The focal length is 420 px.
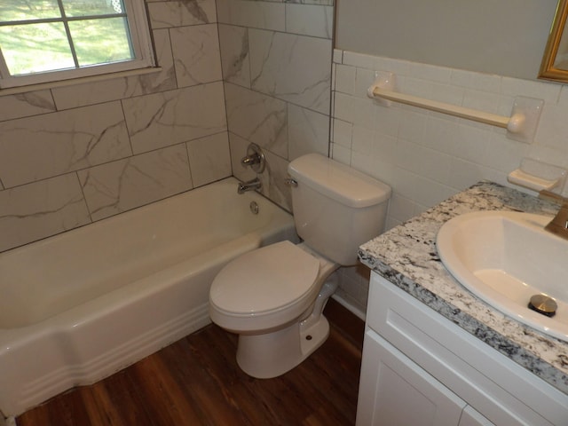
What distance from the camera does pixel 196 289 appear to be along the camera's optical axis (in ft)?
6.13

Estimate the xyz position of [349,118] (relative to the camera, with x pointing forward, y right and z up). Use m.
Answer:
(1.62, 0.25, 0.36)

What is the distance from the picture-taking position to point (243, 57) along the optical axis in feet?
6.74

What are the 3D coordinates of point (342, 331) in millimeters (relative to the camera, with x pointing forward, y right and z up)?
(1963, 271, -552)

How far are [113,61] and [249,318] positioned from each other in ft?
4.58

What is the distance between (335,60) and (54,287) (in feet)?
5.59

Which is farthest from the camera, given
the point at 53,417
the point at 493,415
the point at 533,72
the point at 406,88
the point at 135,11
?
the point at 135,11

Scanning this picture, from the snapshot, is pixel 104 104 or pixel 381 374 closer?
pixel 381 374

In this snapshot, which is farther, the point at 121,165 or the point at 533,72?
the point at 121,165

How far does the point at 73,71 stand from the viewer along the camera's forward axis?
1888 mm

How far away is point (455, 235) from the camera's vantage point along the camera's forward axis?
100 cm

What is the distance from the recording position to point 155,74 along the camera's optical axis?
2.07m

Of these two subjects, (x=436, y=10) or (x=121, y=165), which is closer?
(x=436, y=10)

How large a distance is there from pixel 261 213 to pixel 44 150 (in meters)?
1.08

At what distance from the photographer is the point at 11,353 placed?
153cm

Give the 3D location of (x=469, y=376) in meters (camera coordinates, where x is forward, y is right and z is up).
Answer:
(0.89, 0.39, -0.34)

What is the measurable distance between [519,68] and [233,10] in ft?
4.52

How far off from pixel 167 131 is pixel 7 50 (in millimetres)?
754

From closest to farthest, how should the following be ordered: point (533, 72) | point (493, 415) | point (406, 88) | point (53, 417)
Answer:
point (493, 415) < point (533, 72) < point (406, 88) < point (53, 417)

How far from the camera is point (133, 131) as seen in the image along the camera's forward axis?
2.11 m

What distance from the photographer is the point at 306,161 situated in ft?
5.65

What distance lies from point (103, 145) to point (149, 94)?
335 mm

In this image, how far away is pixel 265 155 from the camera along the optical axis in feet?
7.17
